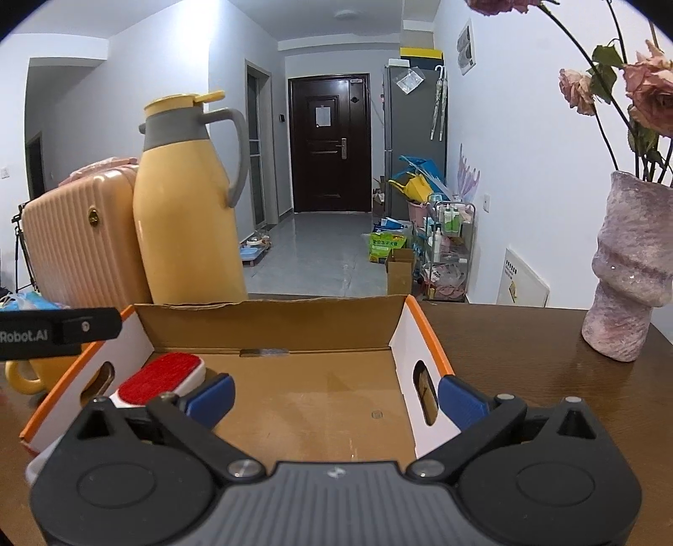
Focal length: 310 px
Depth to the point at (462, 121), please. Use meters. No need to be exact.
1.83
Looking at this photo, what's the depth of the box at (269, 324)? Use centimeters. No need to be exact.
34
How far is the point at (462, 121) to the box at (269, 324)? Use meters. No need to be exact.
2.21
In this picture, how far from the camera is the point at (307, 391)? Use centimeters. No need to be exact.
30
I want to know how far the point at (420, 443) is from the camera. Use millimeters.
225
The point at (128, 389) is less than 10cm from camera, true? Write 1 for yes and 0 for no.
0
